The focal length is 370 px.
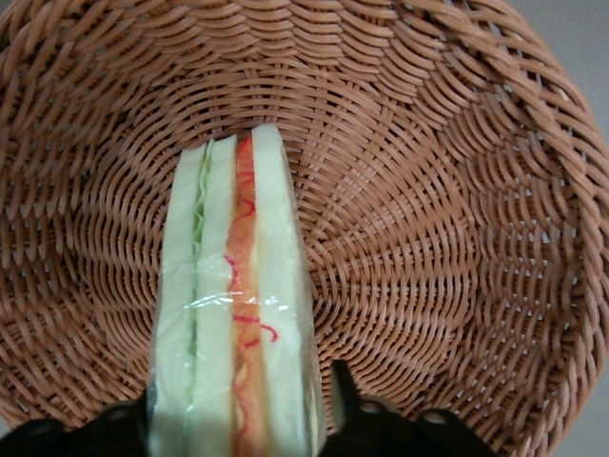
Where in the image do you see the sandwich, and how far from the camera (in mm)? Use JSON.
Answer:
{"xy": [233, 305], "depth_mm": 115}

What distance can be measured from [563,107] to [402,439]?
0.122 m

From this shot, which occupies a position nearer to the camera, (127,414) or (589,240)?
(127,414)

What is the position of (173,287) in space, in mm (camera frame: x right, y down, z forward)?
(-45, 18, 123)

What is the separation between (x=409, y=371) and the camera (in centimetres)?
20.8

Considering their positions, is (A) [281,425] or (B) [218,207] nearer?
(A) [281,425]

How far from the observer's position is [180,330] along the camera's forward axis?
114 mm

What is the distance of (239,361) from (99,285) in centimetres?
13.7

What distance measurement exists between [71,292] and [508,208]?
0.229 meters

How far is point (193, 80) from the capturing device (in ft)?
0.563

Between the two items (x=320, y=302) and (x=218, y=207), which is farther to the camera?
(x=320, y=302)

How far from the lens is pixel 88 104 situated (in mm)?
167

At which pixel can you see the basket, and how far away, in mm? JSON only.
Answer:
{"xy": [428, 190], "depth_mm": 182}

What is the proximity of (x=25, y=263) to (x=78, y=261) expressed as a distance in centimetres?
2.3

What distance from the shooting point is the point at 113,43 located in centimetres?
15.3

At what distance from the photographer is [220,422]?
0.103 meters

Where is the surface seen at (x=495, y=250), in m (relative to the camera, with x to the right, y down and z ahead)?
(0.093, 0.009, 0.182)

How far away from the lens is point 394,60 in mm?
154

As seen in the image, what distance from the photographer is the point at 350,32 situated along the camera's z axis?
0.488ft
